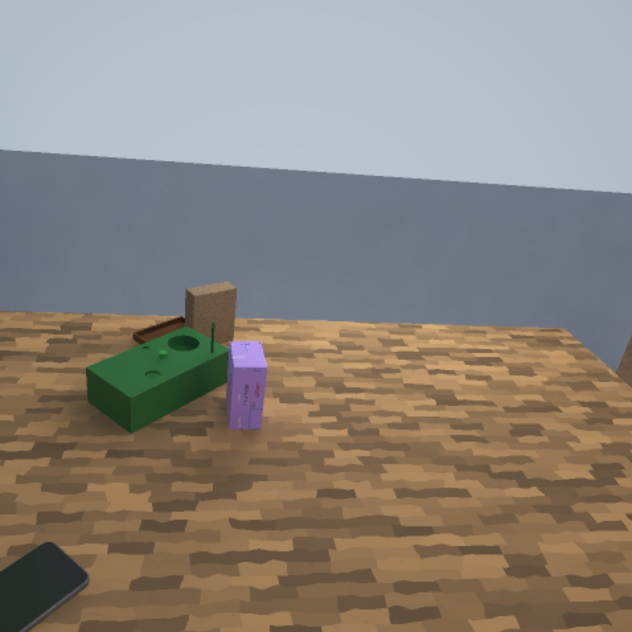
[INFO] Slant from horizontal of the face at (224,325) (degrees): 90
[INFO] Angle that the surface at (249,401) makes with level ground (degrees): 90
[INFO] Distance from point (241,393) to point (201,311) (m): 0.22
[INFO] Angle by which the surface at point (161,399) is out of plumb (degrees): 0
